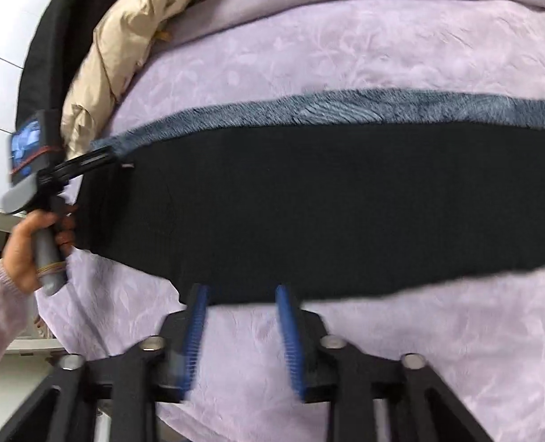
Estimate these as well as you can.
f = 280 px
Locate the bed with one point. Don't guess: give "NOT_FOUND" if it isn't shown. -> (x=382, y=52)
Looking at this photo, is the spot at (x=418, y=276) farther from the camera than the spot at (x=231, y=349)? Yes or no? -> No
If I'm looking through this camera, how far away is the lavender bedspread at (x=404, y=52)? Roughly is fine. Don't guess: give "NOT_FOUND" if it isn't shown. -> 10 inches
